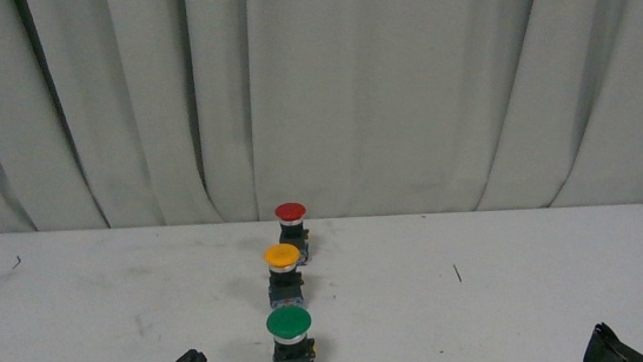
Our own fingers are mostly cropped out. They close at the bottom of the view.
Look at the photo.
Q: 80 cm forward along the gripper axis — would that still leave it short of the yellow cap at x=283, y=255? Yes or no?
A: No.
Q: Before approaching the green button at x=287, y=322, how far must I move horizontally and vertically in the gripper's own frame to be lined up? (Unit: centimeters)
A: Left: 5.3 cm, down: 18.7 cm.
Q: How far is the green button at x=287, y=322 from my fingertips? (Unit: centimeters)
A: 30.8 cm.
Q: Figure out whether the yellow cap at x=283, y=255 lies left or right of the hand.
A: Left.
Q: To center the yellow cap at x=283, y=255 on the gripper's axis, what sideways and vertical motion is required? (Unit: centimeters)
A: Left: 6.8 cm, down: 18.3 cm.
